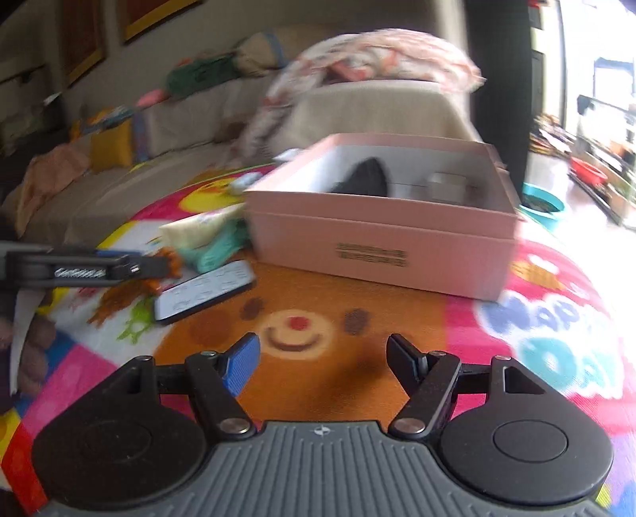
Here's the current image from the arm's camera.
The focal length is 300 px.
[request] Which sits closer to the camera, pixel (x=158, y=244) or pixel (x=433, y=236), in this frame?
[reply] Pixel (x=433, y=236).
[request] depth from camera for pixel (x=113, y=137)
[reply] 120.0 centimeters.
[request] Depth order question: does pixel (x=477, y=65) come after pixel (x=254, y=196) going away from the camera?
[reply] Yes.
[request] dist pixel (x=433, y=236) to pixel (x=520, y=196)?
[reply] 102.0 centimeters.
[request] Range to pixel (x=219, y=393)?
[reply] 6.8 centimeters.
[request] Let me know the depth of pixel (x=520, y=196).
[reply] 90.4 centimeters.
